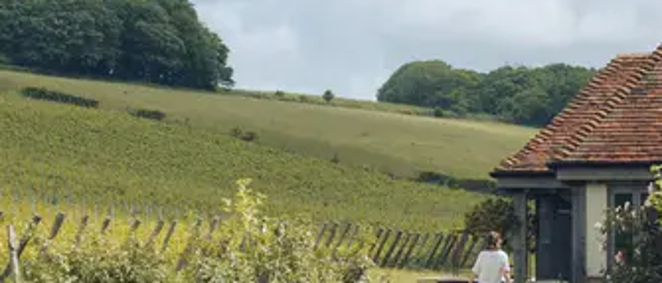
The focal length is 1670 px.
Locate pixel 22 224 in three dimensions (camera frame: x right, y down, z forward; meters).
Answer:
(-8.95, 2.41, 48.87)

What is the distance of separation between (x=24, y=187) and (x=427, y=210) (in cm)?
2037

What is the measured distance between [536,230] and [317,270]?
17356mm

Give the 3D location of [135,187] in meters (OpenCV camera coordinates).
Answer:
(-8.43, 1.96, 72.42)

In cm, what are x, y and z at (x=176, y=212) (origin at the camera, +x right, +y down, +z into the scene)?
(-610, 282, 6650)

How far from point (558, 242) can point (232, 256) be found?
1721 cm

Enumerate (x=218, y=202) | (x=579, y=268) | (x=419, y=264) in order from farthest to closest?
(x=218, y=202)
(x=419, y=264)
(x=579, y=268)

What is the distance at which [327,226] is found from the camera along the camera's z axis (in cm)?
6057

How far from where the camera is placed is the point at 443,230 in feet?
229

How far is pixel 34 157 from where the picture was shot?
248 ft

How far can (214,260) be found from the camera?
62.9 ft

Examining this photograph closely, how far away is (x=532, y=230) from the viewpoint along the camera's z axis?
35732mm

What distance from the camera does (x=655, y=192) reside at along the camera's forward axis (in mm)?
25748

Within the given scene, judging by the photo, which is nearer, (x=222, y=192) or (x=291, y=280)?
(x=291, y=280)

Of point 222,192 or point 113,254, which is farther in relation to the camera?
point 222,192

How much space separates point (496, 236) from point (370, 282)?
269 inches

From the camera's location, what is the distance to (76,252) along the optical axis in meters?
20.0

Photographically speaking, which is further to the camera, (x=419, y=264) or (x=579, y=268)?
(x=419, y=264)

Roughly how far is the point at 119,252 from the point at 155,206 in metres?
48.7

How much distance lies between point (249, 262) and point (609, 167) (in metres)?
12.3

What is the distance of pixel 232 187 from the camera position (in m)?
77.7

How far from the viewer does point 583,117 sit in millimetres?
35030

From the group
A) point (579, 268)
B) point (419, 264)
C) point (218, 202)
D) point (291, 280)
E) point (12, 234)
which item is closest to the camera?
point (291, 280)
